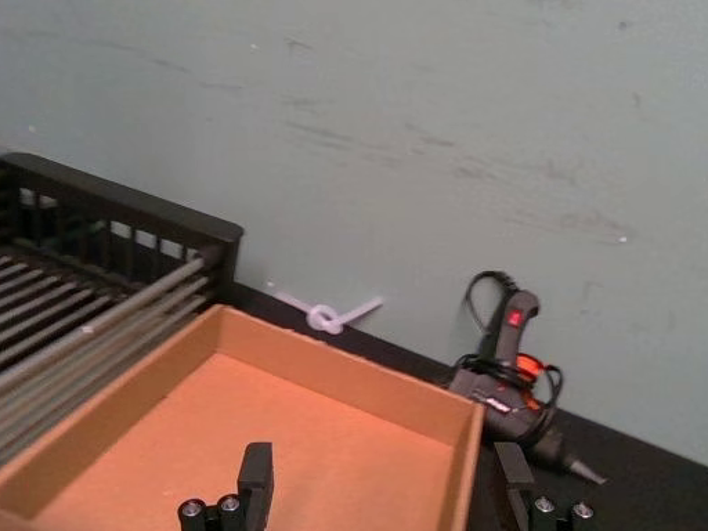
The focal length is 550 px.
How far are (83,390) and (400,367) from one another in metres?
0.249

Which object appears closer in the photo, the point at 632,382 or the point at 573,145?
the point at 573,145

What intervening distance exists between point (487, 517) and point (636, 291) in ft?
0.658

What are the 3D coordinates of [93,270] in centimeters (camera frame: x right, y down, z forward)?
(-21.4, 0.4, 45.0)

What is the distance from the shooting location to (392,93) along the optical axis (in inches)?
16.55

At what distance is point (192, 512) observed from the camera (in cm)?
14.8

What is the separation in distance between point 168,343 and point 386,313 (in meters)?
0.200

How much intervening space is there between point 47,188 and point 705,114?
0.478 meters

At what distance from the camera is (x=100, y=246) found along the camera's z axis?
18.48 inches

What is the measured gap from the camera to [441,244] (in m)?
0.443

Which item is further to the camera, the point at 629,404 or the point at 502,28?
the point at 629,404

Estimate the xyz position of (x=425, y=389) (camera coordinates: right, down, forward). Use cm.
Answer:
(4.9, 8.6, 37.2)

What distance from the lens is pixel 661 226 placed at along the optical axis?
37.8cm

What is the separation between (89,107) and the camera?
20.88 inches

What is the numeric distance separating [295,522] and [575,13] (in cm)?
36.0

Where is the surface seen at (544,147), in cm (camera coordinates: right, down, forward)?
(13.6, -8.4, 39.1)

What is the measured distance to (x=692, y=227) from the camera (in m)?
0.371

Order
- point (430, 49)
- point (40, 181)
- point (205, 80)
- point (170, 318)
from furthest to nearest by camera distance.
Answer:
point (205, 80)
point (40, 181)
point (430, 49)
point (170, 318)

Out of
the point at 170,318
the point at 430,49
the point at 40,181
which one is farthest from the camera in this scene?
the point at 40,181

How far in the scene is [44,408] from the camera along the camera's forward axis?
0.867 feet

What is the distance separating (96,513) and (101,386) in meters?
0.069

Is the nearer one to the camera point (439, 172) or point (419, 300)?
point (439, 172)

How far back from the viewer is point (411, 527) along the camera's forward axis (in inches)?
11.97
